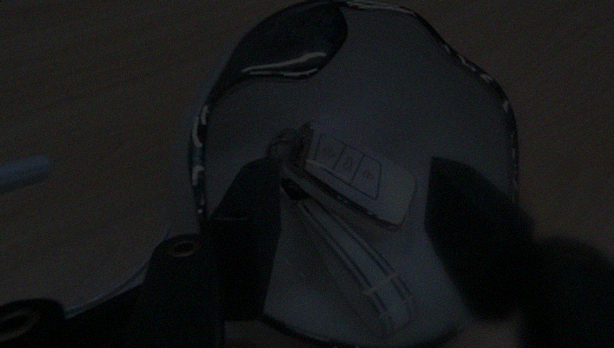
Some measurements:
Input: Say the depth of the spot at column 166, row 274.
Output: 6.3 cm
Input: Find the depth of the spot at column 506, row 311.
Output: 7.8 cm
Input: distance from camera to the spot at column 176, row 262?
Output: 6.6 cm
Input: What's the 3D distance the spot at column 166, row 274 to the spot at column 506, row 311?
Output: 7.0 cm
